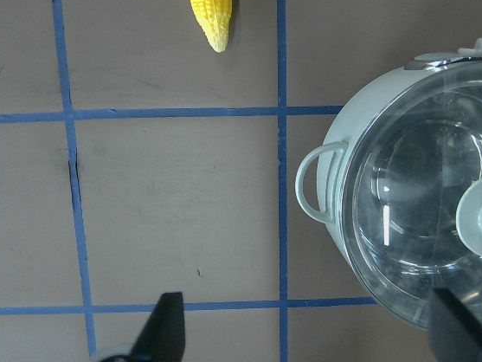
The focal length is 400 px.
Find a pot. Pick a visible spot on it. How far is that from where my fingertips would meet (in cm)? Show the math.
Where the fingertips would meet: at (302, 299), depth ≈ 16.0 cm
Pot: at (431, 158), depth ≈ 42.4 cm
Ahead = object depth − fingertip depth = 42.4 − 16.0 = 26.4 cm
Right of the fingertips ≈ 15.6 cm
Down from the fingertips ≈ -5.3 cm
Distance = √(ahead² + right² + down²) = √(26.4² + 15.6² + (-5.3)²) = 31.1 cm
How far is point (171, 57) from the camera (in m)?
0.442
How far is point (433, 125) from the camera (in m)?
0.421
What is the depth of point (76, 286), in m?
0.483
